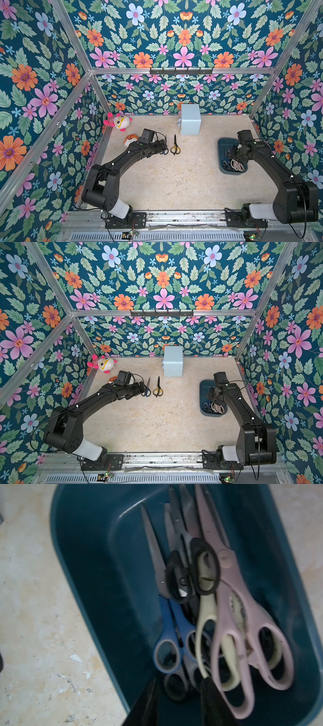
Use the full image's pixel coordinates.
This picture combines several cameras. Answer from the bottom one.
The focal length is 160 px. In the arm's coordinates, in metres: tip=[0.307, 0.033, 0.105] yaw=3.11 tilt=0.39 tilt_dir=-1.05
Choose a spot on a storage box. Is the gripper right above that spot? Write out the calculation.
Storage box: pixel (61, 557)
Going straight down, the gripper lands at: (185, 640)
Error right in the image ≈ -0.102 m
Error up in the image ≈ 0.076 m
Image right, in the arm's axes = (cos(yaw), sin(yaw)) = (cos(3.11), sin(3.11)) = (-1.000, 0.032)
Image up, in the arm's axes = (-sin(yaw), cos(yaw)) = (-0.032, -1.000)
Move = error right × image right + error up × image up = -0.102 × (-1.000, 0.032) + 0.076 × (-0.032, -1.000) = (0.100, -0.079) m
Goal = tip + move = (0.307, 0.033) + (0.100, -0.079) = (0.407, -0.046) m
Distance to move = √(0.100² + (-0.079)²) = 0.127 m
Lined up (within 0.02 m)? 0.127 ≥ 0.02, so no
